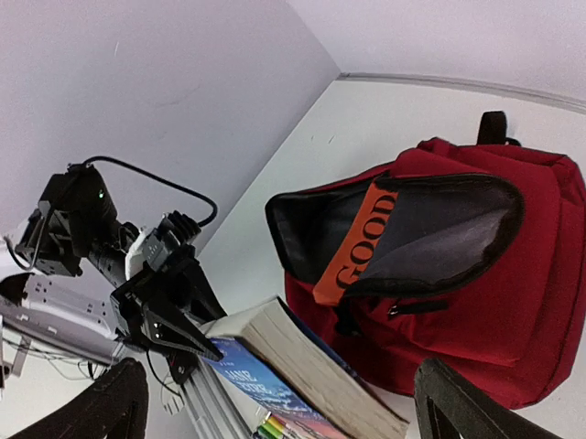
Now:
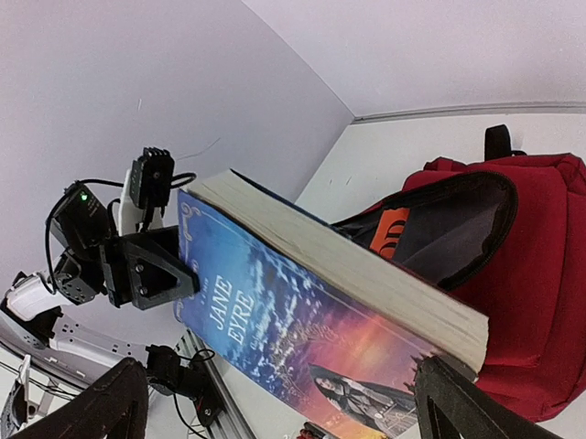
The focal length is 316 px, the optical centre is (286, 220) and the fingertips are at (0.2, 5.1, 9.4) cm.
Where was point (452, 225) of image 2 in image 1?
[448, 218]
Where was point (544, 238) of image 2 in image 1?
[534, 242]
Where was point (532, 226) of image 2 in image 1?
[523, 228]
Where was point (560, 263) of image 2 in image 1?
[547, 271]
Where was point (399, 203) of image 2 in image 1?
[394, 186]
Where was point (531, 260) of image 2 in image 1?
[519, 263]
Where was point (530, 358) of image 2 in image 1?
[509, 360]
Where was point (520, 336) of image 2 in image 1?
[501, 337]
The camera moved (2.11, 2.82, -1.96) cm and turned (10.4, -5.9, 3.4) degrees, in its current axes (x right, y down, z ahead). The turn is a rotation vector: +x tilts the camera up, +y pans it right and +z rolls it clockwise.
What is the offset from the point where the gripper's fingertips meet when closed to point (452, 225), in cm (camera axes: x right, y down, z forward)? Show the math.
In image 1: (448, 218)
Lens distortion: noticeable, but triangulation still works here
Corrected for the turn = (448, 218) rotated by (-10.4, 5.9, -3.4) degrees = (495, 266)
Shift in x = 495 − 452 = 43 px
Pixels from centre = 495 − 286 = 209 px
Depth = (focal length × move right − pixels from centre × move ahead) ÷ shift = (316 × 2.11 − 209 × (-1.96)) ÷ 43 = (666.76 − (-409.64)) ÷ 43 = 1076.4 ÷ 43 = 25.0 cm
Right of the camera ≈ 14.4 cm
Down from the camera ≈ 0.5 cm
From the fingertips = (right, down, depth) − fingertips = (14.4, 0.5, 25.0) − (0.2, 5.1, 9.4) = (14.2, -4.6, 15.6) cm
Would the fingertips close on that exact spot? no
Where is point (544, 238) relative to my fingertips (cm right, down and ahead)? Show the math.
In image 1: (534, 242)
Lens distortion: noticeable, but triangulation still works here
Corrected for the turn = (534, 242) rotated by (-10.4, 5.9, -3.4) degrees = (602, 288)
Shift in x = 602 − 544 = 58 px
Pixels from centre = 602 − 286 = 316 px
Depth = (focal length × move right − pixels from centre × move ahead) ÷ shift = (316 × 2.11 − 316 × (-1.96)) ÷ 58 = (666.76 − (-619.36)) ÷ 58 = 1286.12 ÷ 58 = 22.2 cm
Right of the camera ≈ 23.6 cm
Down from the camera ≈ 1.7 cm
From the fingertips = (right, down, depth) − fingertips = (23.6, 1.7, 22.2) − (0.2, 5.1, 9.4) = (23.4, -3.4, 12.8) cm
Would the fingertips close on that exact spot? no
